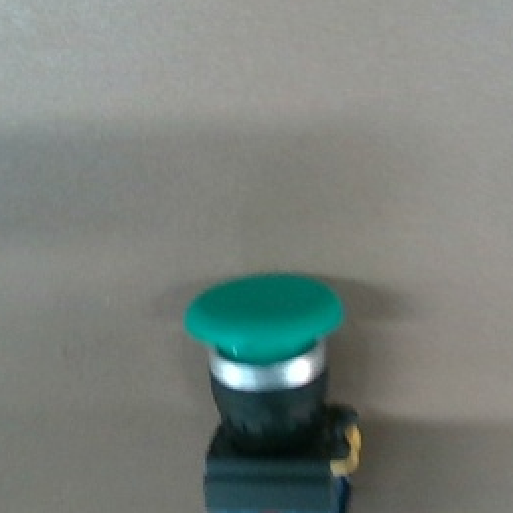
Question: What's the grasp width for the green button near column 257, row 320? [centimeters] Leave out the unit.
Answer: 3.7

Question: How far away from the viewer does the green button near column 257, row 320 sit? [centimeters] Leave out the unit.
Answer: 18.0

